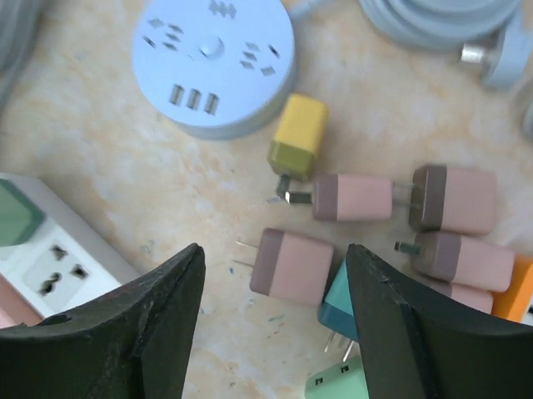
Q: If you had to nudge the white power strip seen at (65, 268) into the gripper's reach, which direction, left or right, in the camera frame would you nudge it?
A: right
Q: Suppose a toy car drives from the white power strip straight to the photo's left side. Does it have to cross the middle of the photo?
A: no
